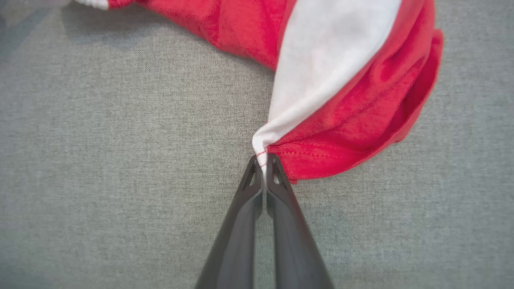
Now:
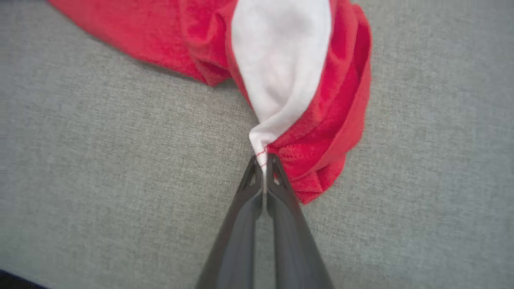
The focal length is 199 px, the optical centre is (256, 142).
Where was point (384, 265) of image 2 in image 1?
[352, 195]
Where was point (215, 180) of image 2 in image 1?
[179, 155]
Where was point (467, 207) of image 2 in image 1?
[423, 122]
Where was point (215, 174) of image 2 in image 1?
[178, 149]
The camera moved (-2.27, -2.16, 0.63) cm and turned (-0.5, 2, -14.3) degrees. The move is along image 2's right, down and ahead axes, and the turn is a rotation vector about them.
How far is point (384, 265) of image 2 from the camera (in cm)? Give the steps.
Match in image 1: (352, 195)
Lens distortion: small
Without the rotation = (352, 195) rotated by (0.5, -2, 14.3) degrees = (328, 213)
Disparity in x = 328 - 384 = -56 px
Pixels from centre = 328 - 256 = 72 px
Depth = (focal length × move right - pixels from centre × move ahead) / disparity = (199 × (-2.27) - 72 × 0.63) / (-56) = (-451.73 - 45.36) / (-56) = -497.09 / (-56) = 8.9 cm
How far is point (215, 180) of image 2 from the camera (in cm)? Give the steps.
Match in image 1: (179, 155)
Lens distortion: small
Without the rotation = (179, 155) rotated by (0.5, -2, 14.3) degrees = (170, 133)
Disparity in y = 133 - 180 = -47 px
Pixels from centre = 133 - 142 = -9 px
Depth = (focal length × move down - pixels from centre × move ahead) / disparity = (199 × (-2.16) - (-9) × 0.63) / (-47) = (-429.84 - (-5.67)) / (-47) = -424.17 / (-47) = 9.0 cm
